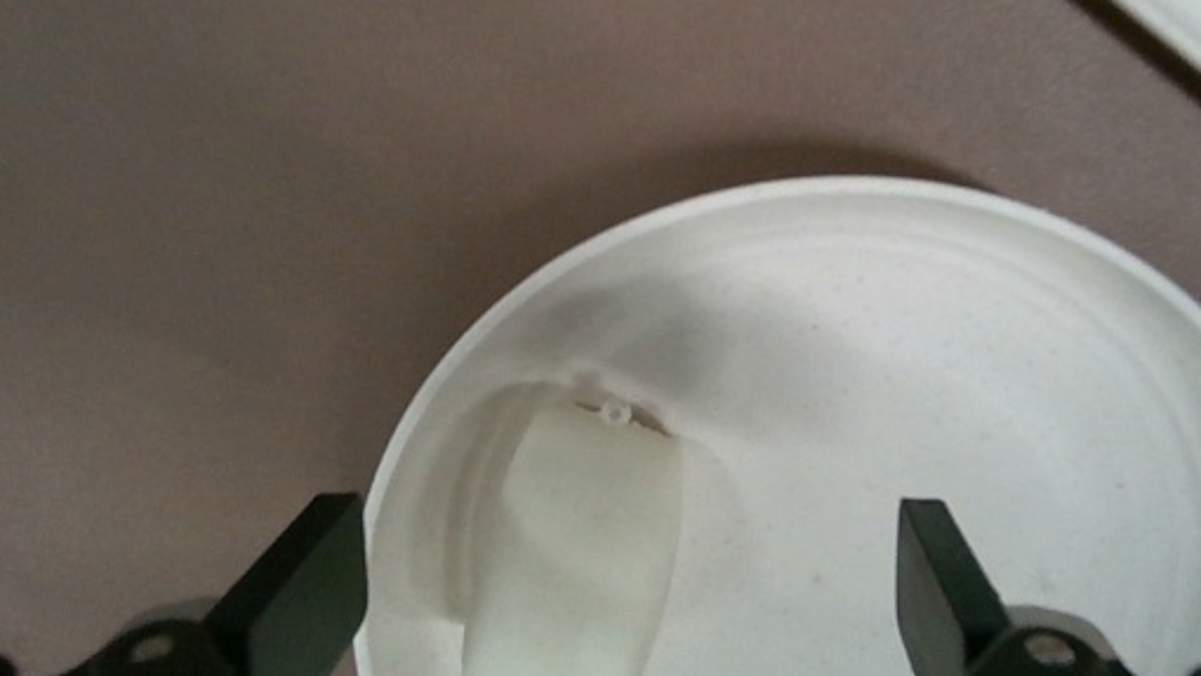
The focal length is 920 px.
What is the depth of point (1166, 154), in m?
0.191
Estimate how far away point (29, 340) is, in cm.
20.4
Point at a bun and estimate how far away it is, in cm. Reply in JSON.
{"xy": [575, 573], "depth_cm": 17.3}
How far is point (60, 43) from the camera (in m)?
0.189
